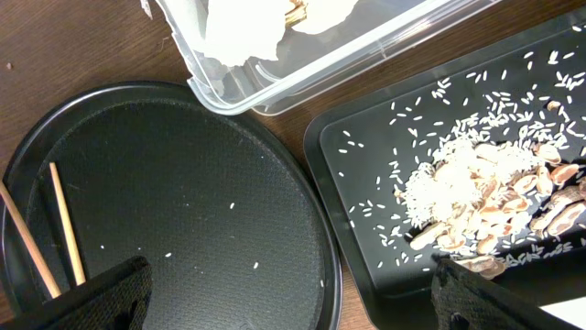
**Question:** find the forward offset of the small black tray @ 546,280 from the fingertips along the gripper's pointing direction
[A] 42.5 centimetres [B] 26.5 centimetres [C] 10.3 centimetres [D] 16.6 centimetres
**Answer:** C

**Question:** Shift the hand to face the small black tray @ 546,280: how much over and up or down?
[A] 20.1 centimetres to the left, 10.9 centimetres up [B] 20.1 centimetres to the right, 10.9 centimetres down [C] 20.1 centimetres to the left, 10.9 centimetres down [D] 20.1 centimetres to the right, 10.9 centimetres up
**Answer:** B

